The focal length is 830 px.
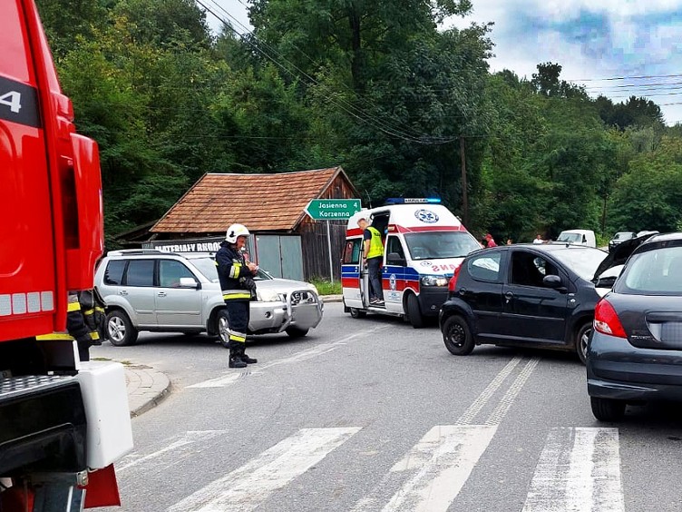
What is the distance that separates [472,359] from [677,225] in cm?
6936

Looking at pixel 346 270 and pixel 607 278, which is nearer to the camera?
pixel 607 278

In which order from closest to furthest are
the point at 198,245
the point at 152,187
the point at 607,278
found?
the point at 607,278 → the point at 198,245 → the point at 152,187

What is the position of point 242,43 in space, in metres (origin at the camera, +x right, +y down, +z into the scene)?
(-6.08, -13.15, 51.22)

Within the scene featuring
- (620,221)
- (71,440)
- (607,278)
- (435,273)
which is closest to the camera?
(71,440)

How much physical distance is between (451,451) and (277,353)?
745 centimetres

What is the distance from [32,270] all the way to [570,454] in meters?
4.44

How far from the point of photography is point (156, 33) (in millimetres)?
63824

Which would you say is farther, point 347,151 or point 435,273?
point 347,151

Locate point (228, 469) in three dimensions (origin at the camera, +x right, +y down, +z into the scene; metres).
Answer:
(-0.86, 1.63, 6.34)

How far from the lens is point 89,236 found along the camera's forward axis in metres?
3.41

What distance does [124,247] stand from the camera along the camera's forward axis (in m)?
36.4

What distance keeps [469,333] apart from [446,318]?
0.52 metres

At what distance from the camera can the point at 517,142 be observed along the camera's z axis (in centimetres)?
5882

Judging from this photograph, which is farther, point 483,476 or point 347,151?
point 347,151

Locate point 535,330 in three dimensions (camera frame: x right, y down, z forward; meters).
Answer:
(2.52, 0.97, 10.66)

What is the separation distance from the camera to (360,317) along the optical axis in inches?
750

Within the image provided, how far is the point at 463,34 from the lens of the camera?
1896 inches

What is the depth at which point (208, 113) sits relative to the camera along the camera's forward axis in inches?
1785

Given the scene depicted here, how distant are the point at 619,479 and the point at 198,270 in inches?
424

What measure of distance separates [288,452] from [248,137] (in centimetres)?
4053

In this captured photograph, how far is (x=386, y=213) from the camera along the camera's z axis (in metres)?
17.5

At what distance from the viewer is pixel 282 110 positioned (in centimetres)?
4698
